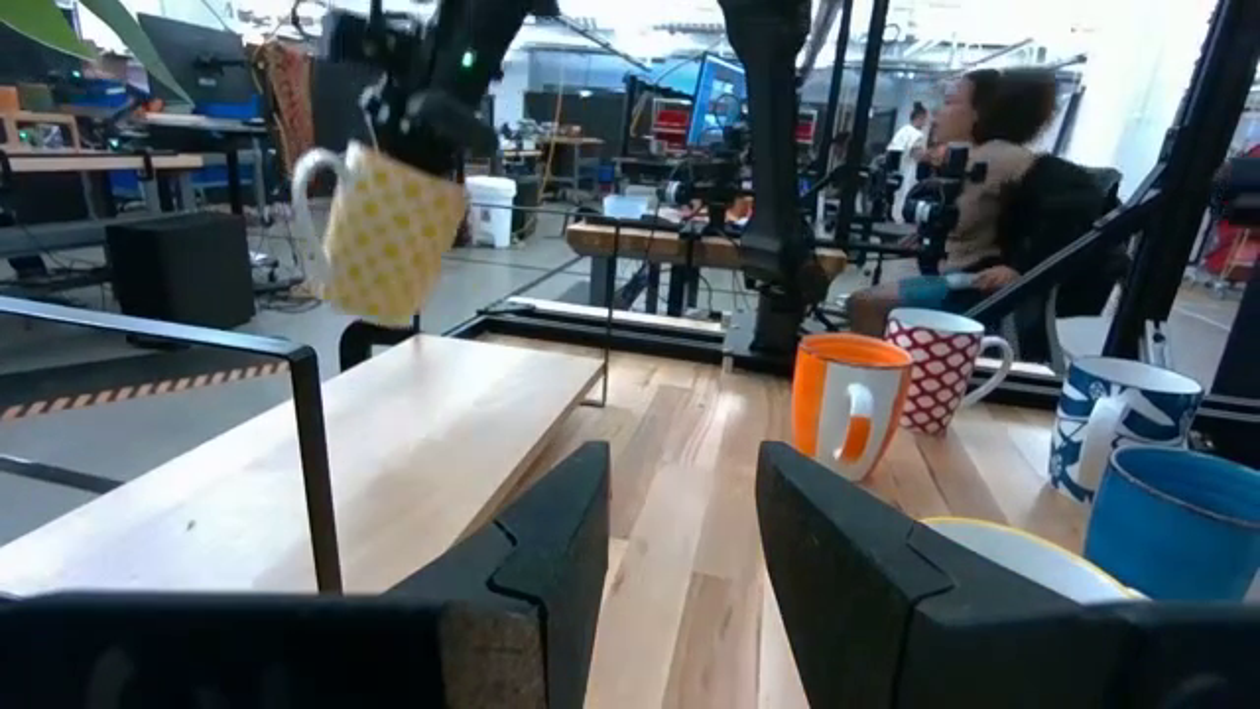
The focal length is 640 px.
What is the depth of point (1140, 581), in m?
0.32
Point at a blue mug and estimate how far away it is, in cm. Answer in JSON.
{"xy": [1174, 518], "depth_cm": 30.4}
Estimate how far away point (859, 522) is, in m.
0.07
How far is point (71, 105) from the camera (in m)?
3.30
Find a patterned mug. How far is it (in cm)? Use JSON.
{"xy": [942, 337], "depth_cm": 57.4}
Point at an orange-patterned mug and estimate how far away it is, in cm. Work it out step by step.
Pixel: (851, 383)
Edges: (793, 390), (898, 418)
Span in the image = √((898 - 793)² + (418 - 390)²) = 109 px
True span ≈ 7.9 cm
Depth = focal length · true span / span in the image = 640 · 7.9 / 109 = 46.4 cm
